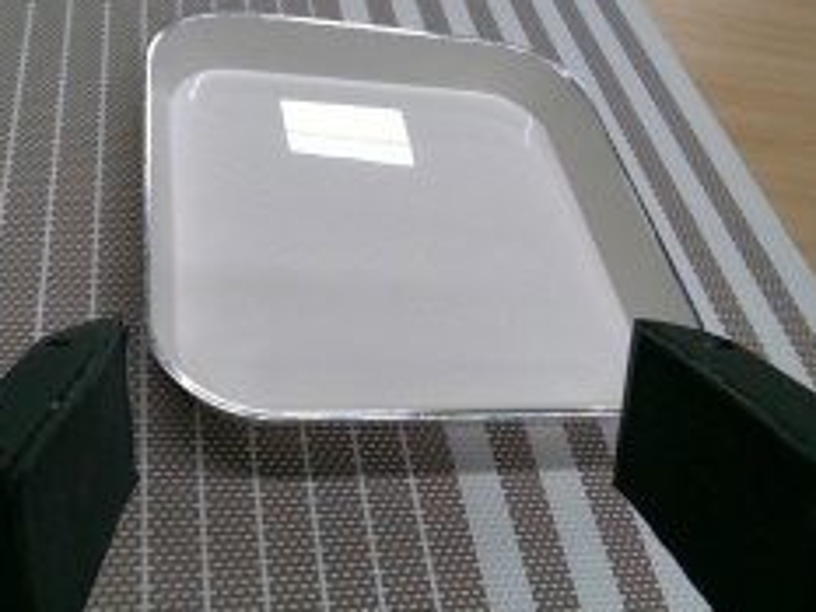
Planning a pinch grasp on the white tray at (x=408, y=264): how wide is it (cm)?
Just about 15.2 cm.

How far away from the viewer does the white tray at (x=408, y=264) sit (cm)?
Maybe 22.6 cm.

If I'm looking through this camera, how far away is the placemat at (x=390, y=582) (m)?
I'd estimate 0.171 m.

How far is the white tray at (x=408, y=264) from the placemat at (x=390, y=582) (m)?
About 0.095 m.

